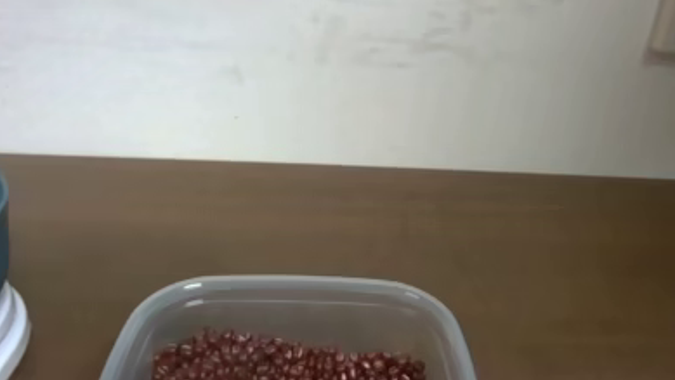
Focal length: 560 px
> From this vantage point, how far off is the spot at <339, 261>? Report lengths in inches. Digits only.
17.9
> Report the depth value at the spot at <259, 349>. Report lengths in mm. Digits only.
289
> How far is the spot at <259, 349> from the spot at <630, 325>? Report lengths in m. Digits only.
0.272
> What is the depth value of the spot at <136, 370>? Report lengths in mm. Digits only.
249
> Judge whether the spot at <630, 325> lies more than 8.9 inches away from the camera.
Yes
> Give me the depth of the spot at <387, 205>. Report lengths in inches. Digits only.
21.6
